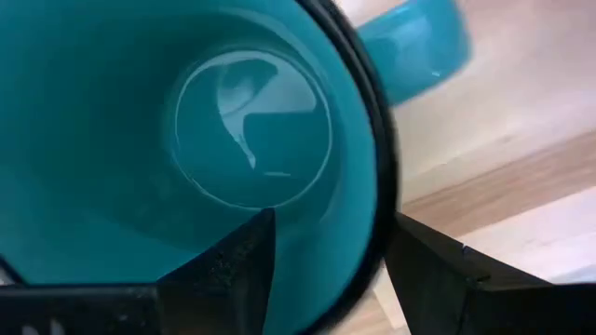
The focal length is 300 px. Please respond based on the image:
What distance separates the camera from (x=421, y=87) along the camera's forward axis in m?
0.151

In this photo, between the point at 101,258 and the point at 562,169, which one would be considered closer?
the point at 101,258

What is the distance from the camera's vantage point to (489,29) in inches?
5.62

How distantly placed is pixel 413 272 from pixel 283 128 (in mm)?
99

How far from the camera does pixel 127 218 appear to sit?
139 millimetres

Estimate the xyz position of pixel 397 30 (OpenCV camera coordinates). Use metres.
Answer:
(0.047, -0.068, 0.145)

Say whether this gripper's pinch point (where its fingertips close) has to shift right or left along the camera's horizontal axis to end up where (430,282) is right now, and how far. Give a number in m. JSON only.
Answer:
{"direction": "right", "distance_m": 0.021}

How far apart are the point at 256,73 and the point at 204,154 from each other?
5.2cm

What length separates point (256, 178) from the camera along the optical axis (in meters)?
0.165

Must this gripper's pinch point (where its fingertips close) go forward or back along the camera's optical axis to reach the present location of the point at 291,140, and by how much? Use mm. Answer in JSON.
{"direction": "forward", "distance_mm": 49}

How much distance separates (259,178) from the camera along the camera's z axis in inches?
6.48

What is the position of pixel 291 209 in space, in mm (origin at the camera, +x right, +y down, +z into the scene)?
(-5, 21, 161)

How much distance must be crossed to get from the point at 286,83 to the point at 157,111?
0.067 metres

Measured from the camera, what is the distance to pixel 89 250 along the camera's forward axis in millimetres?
121

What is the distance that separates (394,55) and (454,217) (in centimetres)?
9.5

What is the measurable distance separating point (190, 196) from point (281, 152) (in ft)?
0.181

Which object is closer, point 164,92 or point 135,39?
point 135,39

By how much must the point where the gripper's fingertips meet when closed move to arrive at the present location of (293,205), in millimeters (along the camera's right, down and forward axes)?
(-14, 0, 53)

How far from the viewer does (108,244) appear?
0.128 m

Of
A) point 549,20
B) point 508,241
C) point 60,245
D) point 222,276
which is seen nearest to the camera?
point 222,276

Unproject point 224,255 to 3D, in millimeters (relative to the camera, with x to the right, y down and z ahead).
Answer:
(-17, 20, 69)

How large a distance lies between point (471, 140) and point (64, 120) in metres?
0.188

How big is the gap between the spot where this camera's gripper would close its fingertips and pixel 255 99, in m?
0.078

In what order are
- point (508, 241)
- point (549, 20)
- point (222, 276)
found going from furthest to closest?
point (508, 241) → point (549, 20) → point (222, 276)

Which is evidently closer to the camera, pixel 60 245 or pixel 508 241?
pixel 60 245

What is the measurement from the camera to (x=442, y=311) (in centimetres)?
6.8

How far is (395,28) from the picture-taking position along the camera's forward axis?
0.475 feet
